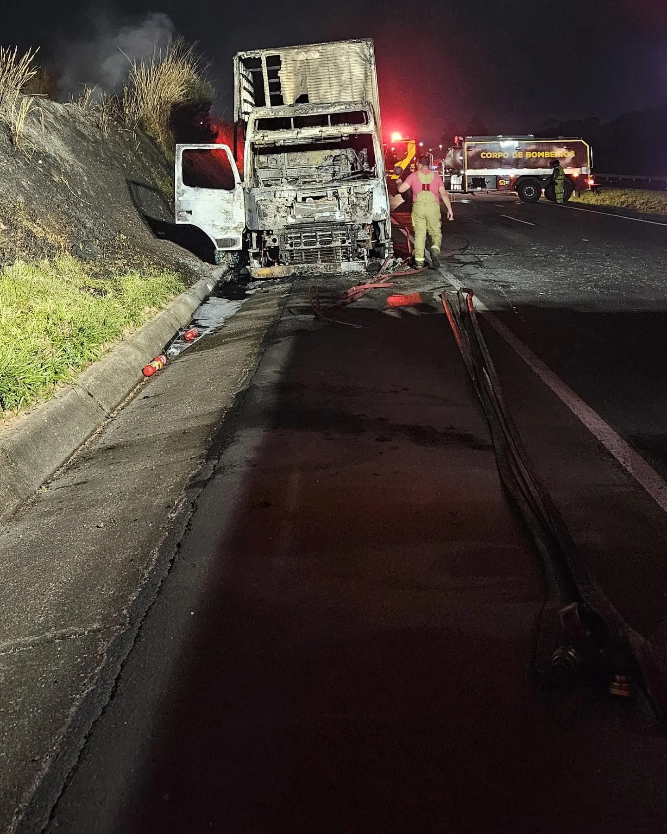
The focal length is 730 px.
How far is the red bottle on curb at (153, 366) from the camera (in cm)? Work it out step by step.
Edges: (143, 375), (166, 357)
Real size ~ 31.1 cm
Apparent size = sqrt((166 - 143)**2 + (375 - 357)**2) = 29 px
Distance from the camera = focal length * real size / apparent size = 730 * 31.1 / 29 = 782.9 cm
